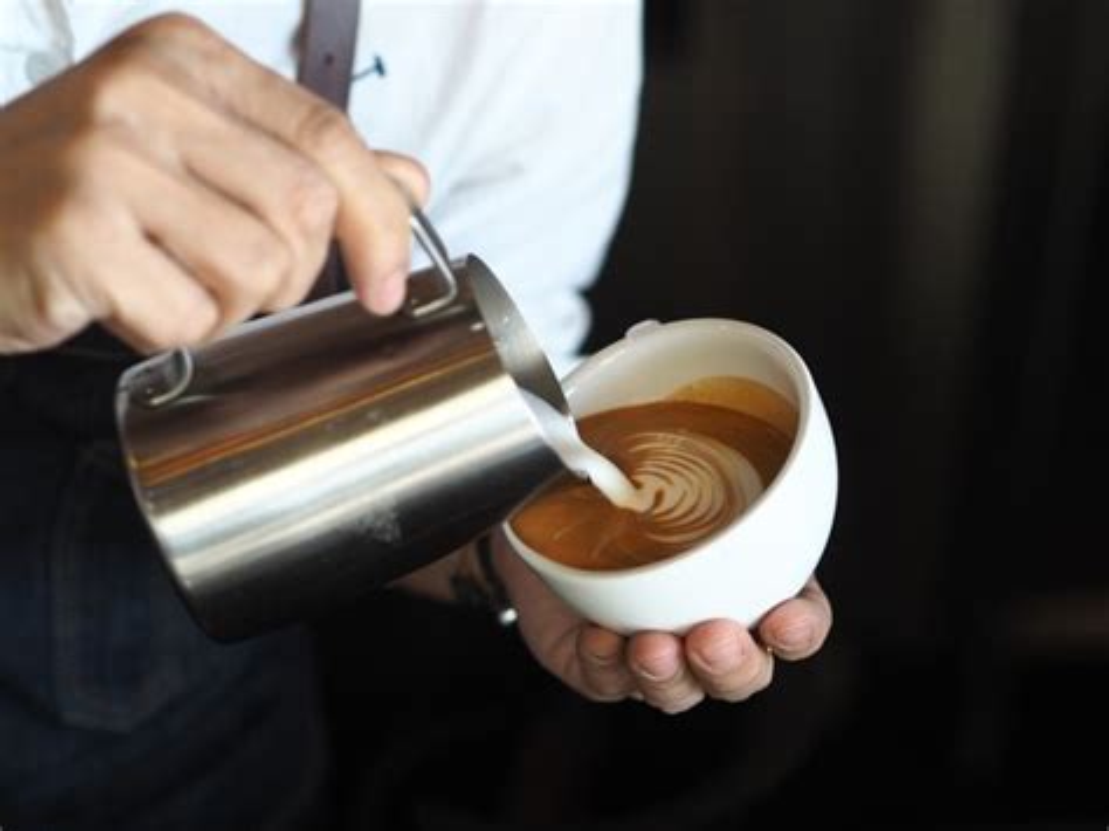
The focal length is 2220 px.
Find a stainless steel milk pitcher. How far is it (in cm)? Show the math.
Position in the image: (338, 445)
Opposite edges: (150, 525), (543, 356)
Size in pixels = sqrt((543 - 150)^2 + (525 - 356)^2) = 428 px
Real size: about 12.0 cm
Distance = focal length * real size / size in pixels = 2220 * 12.0 / 428 = 62.2 cm
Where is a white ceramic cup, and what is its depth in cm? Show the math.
Position in the image: (749, 537)
Opposite edges: (689, 628), (724, 321)
Size in pixels = sqrt((724 - 689)^2 + (628 - 321)^2) = 309 px
Real size: about 9.1 cm
Distance = focal length * real size / size in pixels = 2220 * 9.1 / 309 = 65.4 cm
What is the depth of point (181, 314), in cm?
58.4
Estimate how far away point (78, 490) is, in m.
0.82
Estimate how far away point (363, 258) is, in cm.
59.9
